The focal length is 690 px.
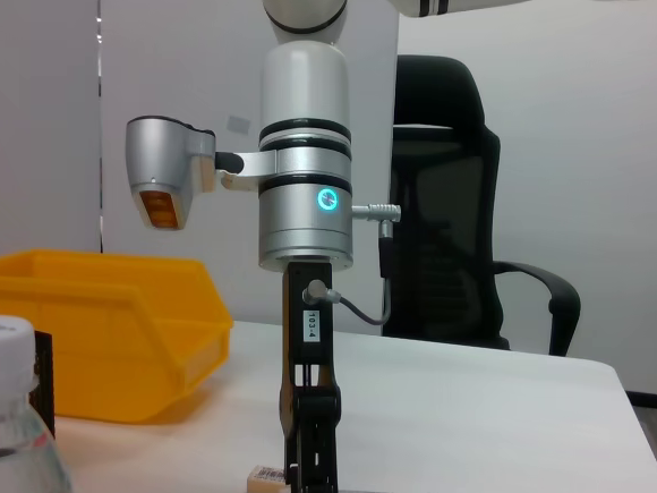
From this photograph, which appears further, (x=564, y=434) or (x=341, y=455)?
(x=564, y=434)

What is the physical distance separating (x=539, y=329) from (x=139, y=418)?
235.1cm

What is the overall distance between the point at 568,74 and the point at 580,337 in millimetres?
990

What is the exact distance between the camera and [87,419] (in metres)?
0.583

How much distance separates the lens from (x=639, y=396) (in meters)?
2.675

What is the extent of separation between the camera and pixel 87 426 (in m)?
0.569

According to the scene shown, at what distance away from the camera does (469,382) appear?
0.713 metres

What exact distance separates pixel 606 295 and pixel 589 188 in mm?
412

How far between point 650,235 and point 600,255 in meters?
0.184

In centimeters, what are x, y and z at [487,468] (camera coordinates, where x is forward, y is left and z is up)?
(52.6, -12.0, -16.8)

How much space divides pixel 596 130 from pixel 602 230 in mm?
368

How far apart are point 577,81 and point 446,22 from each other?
518 mm

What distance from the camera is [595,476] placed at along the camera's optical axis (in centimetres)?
52.2

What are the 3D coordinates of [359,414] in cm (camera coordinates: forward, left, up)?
(61.6, -2.8, -15.0)

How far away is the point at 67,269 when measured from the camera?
0.687m

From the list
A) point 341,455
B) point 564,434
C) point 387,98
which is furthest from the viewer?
point 387,98

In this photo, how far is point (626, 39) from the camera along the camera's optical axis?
2.505m

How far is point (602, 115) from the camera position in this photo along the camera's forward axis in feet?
8.351

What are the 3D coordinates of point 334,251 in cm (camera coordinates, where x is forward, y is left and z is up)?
(41.5, -0.4, -0.3)

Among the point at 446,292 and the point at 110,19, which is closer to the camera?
the point at 110,19

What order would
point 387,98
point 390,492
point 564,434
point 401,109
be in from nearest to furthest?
point 390,492 < point 564,434 < point 387,98 < point 401,109

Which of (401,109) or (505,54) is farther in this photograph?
(505,54)

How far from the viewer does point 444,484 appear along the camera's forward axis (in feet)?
1.633
